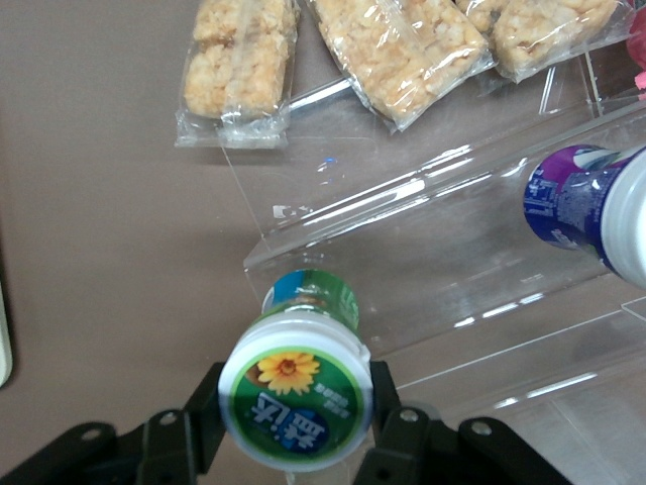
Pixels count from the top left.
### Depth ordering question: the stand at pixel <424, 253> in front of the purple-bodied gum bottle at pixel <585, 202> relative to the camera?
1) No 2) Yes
1)

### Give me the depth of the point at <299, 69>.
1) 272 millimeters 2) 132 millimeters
1)

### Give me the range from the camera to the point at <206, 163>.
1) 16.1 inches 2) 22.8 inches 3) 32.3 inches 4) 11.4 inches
4)

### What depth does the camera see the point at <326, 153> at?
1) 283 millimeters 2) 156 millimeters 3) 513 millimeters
1)

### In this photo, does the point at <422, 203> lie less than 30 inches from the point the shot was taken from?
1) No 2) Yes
2)

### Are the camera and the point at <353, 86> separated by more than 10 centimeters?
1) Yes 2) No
1)

